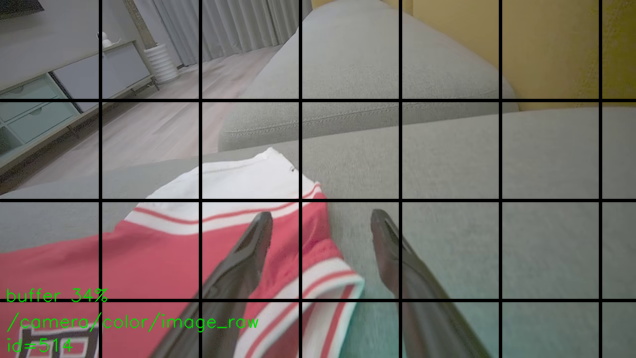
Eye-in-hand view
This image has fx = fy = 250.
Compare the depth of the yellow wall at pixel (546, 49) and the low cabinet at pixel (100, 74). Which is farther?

The low cabinet is further away.

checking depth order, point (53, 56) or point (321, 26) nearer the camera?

Pretty sure it's point (321, 26).

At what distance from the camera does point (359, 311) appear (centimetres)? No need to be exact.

About 12 centimeters from the camera.

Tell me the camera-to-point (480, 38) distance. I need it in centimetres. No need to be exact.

It's roughly 52 centimeters from the lens.

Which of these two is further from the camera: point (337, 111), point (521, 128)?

I'd go with point (337, 111).

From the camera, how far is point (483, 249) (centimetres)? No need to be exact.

Around 13 centimeters.

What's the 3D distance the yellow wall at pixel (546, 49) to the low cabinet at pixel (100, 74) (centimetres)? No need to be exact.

My estimate is 279 centimeters.

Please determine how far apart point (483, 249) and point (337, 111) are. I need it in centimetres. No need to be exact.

Roughly 34 centimeters in a straight line.

